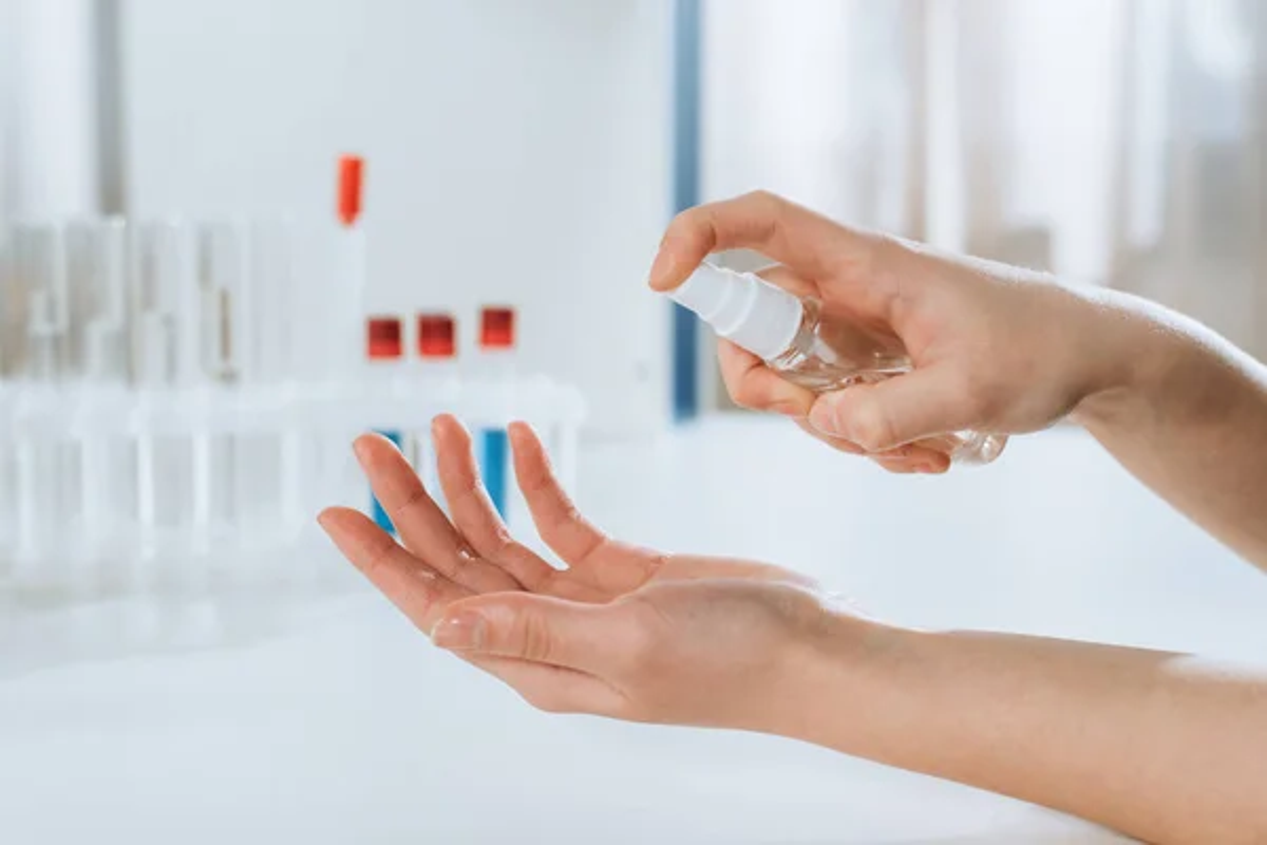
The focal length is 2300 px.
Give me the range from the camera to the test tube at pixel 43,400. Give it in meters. approx. 1.022 meters
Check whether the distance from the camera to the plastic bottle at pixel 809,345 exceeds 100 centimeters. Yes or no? no
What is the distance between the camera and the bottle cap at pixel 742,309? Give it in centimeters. approx. 69.1 centimeters
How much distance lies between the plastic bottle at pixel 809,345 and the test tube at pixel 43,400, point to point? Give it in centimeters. approx. 43.3 centimeters
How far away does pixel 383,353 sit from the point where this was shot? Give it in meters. approx. 1.030 meters
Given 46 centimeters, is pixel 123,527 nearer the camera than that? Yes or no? no
